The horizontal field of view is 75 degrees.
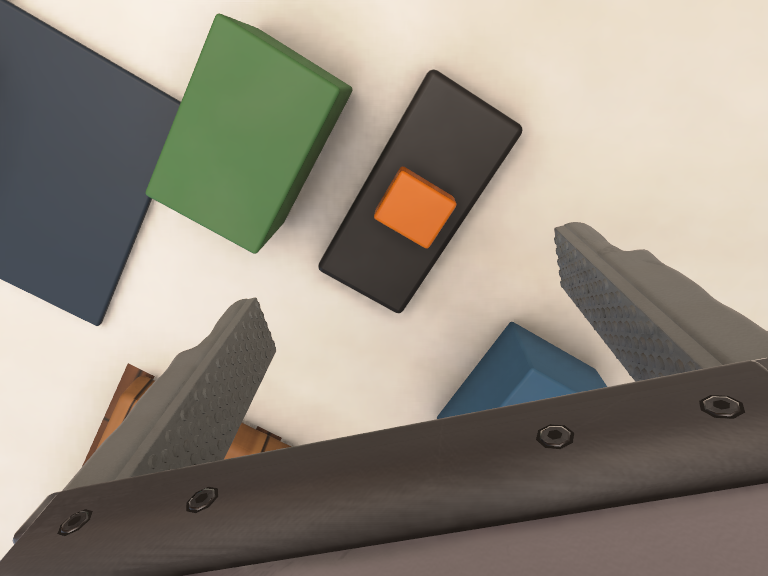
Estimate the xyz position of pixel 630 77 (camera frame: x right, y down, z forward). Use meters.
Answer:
(0.132, -0.112, 0.265)

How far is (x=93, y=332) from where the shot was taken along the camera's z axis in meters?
0.337

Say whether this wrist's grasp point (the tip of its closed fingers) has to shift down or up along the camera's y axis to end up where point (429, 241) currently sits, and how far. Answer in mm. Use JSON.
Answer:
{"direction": "up", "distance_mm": 27}

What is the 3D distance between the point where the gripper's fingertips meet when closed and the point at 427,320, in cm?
14.1

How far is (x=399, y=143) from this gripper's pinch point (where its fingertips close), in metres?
0.115

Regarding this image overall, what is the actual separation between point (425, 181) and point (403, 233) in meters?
0.030

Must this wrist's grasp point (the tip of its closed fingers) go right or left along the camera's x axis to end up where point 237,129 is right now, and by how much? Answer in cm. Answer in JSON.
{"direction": "left", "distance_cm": 7.5}

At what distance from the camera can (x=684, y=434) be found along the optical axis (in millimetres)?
60

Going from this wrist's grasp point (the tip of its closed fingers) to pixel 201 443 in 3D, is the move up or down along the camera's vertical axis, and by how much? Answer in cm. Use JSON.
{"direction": "down", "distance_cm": 3.9}

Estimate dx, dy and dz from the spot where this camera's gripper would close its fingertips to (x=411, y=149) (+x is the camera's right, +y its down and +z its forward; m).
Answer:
(0.006, -0.077, 0.084)

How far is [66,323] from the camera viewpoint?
13.21 inches

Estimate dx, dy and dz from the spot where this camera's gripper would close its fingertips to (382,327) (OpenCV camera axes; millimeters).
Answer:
(-10, 24, 142)

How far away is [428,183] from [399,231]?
0.030m

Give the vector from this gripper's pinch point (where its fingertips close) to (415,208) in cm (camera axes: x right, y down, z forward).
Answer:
(0.8, -4.4, 7.8)

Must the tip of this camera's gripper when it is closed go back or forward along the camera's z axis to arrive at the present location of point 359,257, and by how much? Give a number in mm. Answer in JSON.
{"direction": "forward", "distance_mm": 108}

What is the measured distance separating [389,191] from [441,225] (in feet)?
0.109

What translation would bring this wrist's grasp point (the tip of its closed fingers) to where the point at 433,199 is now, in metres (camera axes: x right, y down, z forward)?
(0.017, -0.048, 0.075)

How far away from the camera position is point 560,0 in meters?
0.253

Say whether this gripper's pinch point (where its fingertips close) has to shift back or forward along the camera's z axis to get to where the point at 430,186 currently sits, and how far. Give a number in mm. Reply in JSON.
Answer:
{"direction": "forward", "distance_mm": 75}

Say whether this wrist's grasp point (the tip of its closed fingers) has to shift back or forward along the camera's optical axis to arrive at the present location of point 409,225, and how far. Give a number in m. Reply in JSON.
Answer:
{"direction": "forward", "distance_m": 0.081}
